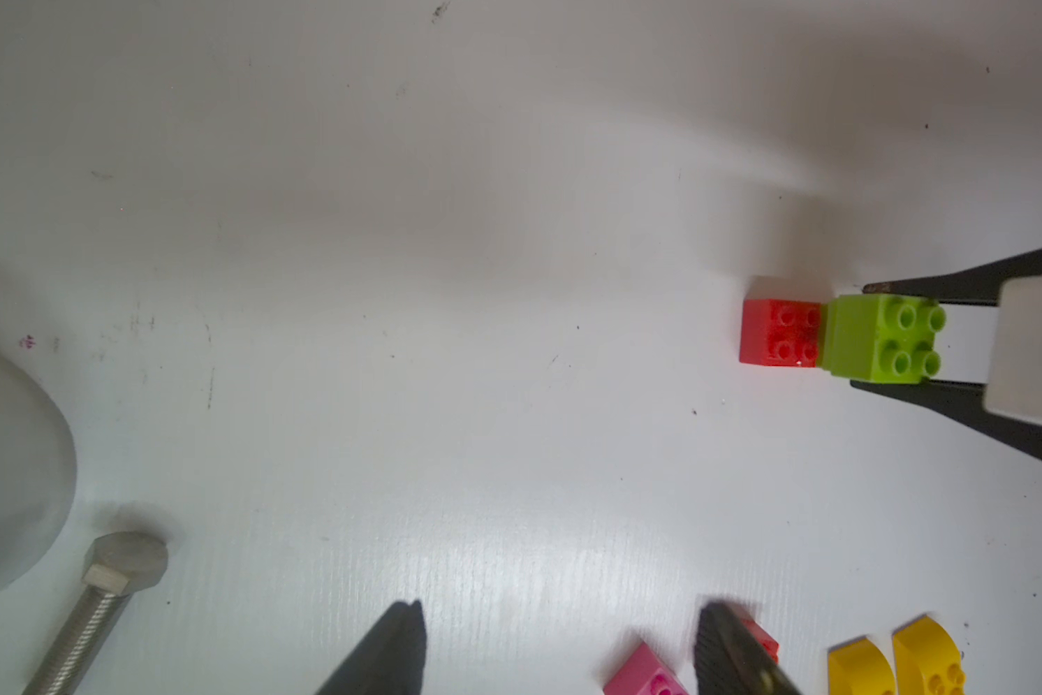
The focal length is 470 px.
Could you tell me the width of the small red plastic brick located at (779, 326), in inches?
1.5 in
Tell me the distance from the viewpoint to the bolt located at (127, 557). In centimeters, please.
16.8 cm
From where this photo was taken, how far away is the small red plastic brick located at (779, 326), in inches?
9.3 in
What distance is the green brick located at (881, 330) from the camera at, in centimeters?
20.7 cm
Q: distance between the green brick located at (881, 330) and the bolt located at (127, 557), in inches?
12.3 in
